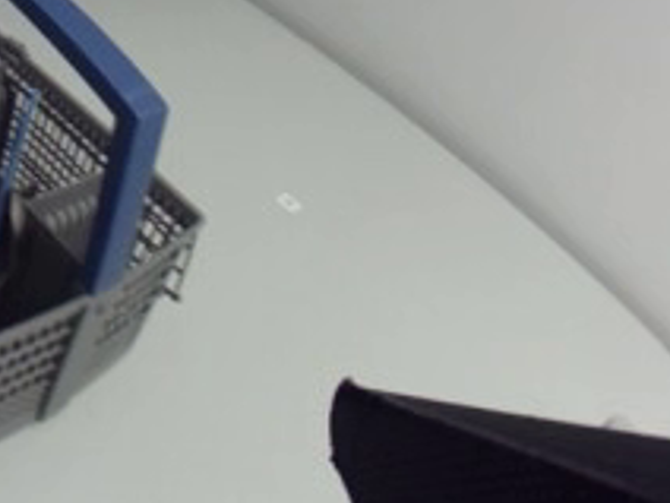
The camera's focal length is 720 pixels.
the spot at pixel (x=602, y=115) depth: 71.5cm
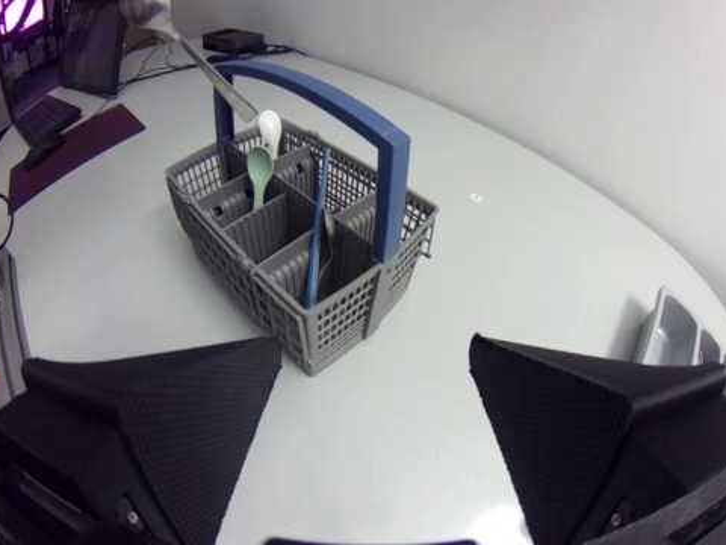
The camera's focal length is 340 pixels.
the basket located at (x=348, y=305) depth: 24.4cm
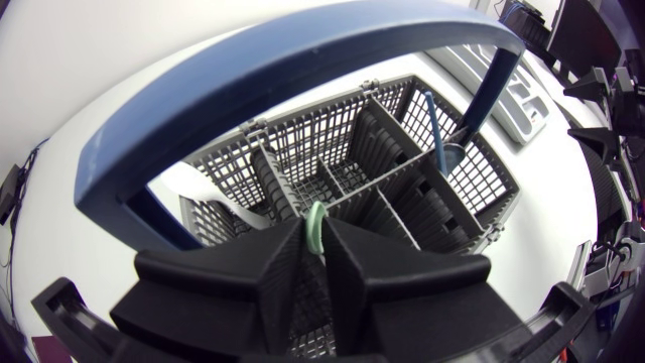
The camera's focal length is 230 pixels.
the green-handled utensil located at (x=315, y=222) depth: 9.8cm
